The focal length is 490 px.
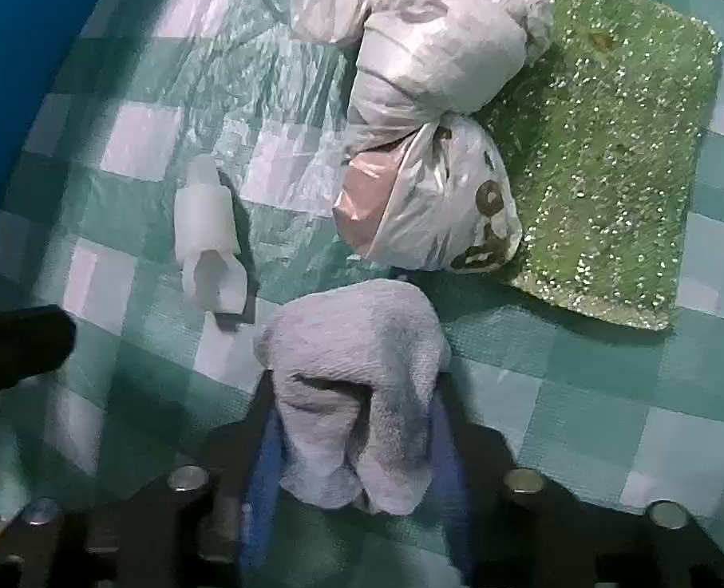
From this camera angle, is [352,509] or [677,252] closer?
[677,252]

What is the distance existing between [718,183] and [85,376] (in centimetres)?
23.2

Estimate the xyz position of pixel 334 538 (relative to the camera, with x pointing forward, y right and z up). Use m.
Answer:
(0.141, -0.008, -0.077)

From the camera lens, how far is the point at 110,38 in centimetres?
17.9

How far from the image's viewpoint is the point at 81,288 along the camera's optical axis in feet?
0.562

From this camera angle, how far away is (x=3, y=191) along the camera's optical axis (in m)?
0.189

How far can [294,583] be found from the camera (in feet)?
0.470

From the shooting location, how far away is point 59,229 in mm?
177

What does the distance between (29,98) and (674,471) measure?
29.3 centimetres

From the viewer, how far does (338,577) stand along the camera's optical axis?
14.0 cm

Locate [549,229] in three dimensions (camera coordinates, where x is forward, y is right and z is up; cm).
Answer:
(12.3, 5.0, 1.7)

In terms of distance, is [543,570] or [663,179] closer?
[543,570]

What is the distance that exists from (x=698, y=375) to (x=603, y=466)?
3.9 cm

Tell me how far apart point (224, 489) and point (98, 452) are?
0.118m

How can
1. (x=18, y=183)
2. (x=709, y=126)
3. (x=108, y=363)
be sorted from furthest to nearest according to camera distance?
(x=18, y=183) → (x=108, y=363) → (x=709, y=126)

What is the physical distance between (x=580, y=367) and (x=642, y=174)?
56 mm

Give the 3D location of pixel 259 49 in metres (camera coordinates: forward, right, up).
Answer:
(0.159, -0.037, 0.087)

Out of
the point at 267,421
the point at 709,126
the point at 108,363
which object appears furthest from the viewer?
the point at 108,363

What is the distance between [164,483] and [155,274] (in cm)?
10.0

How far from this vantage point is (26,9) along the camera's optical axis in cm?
15.2

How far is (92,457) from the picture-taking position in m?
0.165

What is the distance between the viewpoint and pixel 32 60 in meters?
0.170

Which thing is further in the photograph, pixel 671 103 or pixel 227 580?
pixel 671 103
